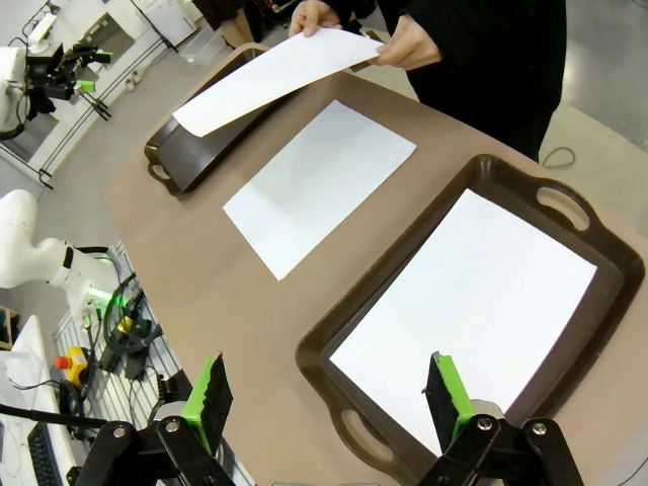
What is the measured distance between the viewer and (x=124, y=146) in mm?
2960

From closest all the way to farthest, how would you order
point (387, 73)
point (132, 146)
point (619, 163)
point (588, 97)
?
point (619, 163)
point (588, 97)
point (387, 73)
point (132, 146)

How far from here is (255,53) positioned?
0.84 m

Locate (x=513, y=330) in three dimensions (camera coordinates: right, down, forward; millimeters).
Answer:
(221, 90, 386)

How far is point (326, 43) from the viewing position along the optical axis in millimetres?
500

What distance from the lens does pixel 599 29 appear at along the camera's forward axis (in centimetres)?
152.6

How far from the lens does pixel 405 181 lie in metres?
0.53

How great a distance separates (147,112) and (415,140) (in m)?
3.32

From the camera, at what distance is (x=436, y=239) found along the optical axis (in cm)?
47.0

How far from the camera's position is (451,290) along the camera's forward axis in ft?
1.44

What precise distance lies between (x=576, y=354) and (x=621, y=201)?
1.30 m

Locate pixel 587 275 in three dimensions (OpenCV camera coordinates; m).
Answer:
(0.324, 0.027, 0.372)

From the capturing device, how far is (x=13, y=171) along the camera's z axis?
317.2 cm

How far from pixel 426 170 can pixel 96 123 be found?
4.47 m

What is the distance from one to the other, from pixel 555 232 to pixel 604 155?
134.6 centimetres

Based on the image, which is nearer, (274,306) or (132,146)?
(274,306)

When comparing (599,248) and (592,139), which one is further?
(592,139)

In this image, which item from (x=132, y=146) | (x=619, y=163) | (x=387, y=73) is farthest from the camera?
(x=132, y=146)

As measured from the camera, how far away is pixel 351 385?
17.18 inches

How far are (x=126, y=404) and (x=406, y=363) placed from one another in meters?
0.70

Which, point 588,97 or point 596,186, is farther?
point 588,97

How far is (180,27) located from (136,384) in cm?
402.7

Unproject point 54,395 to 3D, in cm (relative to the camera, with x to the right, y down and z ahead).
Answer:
(-79.6, 41.3, 80.2)
